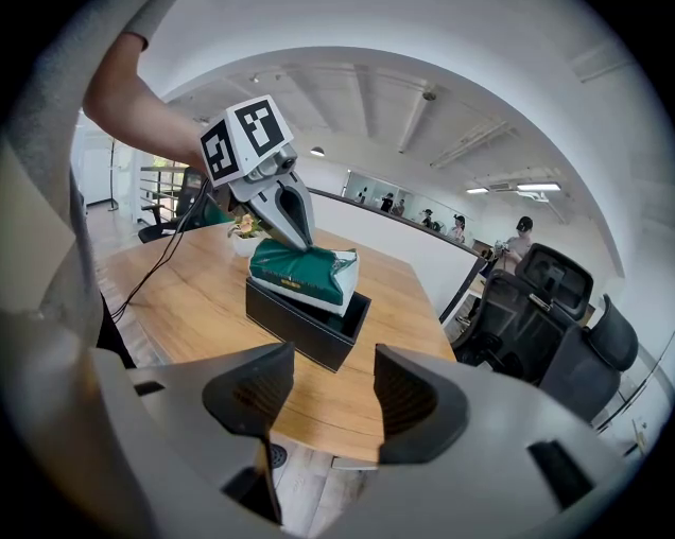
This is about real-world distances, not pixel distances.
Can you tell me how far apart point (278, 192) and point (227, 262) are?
35.8 centimetres

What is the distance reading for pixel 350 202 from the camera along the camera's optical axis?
1010mm

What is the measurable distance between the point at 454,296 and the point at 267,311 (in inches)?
50.46

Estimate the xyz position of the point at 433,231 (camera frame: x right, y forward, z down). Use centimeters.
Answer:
(64.4, 96.4, -25.2)

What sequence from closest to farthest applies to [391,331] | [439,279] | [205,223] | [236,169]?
[236,169]
[391,331]
[439,279]
[205,223]

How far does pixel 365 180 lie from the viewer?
17.431ft

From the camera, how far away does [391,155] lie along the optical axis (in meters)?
4.732

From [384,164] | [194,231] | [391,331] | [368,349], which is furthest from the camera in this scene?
[384,164]

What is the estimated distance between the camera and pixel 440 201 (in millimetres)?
4939

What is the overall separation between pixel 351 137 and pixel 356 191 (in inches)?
79.37

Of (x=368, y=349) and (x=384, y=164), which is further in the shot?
(x=384, y=164)

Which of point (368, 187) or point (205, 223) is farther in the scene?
point (368, 187)

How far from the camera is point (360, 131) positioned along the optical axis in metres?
4.353

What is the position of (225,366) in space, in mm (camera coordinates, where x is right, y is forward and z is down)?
(-58, 66, 50)

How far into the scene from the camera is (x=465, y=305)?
277.2 cm

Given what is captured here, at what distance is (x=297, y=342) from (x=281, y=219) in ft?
0.653

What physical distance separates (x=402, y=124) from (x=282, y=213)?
5.412 m

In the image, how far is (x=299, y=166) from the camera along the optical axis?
5487 millimetres

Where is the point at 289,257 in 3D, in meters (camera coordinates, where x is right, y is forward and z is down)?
(-0.069, 0.223, -0.017)

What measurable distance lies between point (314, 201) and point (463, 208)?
6.320 m

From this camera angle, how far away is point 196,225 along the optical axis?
116.3 cm

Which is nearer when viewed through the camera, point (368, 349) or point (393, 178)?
point (368, 349)

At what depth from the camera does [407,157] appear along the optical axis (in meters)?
4.637
